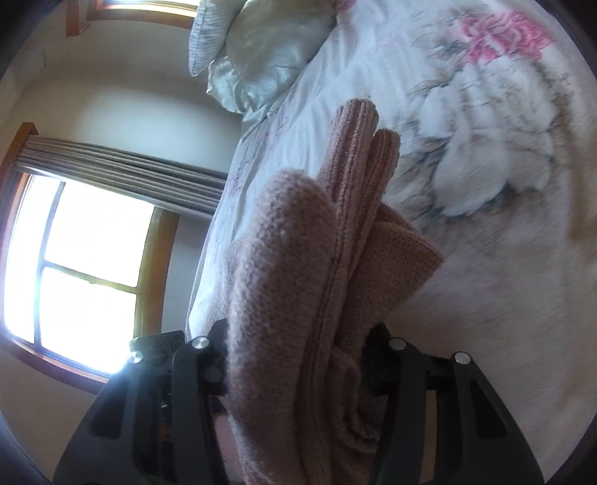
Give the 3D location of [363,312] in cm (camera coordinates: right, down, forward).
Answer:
(2.5, 2.7, 8.4)

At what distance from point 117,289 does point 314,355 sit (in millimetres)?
1716

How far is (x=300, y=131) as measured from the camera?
1.212 feet

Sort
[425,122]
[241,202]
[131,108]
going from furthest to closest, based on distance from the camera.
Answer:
[131,108]
[241,202]
[425,122]

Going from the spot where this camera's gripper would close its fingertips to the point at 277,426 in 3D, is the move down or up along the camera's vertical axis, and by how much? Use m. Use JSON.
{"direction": "down", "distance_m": 0.033}

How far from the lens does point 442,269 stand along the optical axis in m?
0.13

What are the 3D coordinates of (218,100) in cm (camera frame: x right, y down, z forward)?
(-39.3, -69.4, 89.0)

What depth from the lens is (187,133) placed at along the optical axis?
150.6 centimetres

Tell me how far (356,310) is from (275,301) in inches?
1.42

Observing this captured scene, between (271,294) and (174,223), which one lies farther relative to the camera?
(174,223)

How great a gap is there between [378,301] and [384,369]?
2.7 centimetres

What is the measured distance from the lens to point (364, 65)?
23.5 centimetres

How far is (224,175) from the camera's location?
58.71 inches

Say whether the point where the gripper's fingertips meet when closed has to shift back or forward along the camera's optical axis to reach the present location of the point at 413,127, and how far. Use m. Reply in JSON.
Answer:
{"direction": "forward", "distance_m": 0.041}

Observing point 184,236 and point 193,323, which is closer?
point 193,323

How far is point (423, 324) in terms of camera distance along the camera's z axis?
0.429 feet

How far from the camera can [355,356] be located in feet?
0.27

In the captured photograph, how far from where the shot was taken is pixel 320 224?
67mm

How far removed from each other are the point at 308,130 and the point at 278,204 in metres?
0.34

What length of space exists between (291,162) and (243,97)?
2.058ft

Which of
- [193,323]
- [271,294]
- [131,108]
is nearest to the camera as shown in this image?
[271,294]

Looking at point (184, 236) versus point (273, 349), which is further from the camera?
point (184, 236)

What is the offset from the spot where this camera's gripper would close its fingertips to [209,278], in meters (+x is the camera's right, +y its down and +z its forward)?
(-0.305, 0.077, 0.591)

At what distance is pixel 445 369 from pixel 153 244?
1.66m

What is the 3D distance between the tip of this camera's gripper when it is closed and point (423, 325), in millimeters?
84

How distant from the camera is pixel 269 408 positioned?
65 mm

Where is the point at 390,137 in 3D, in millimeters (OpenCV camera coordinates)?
(40, -47, 88)
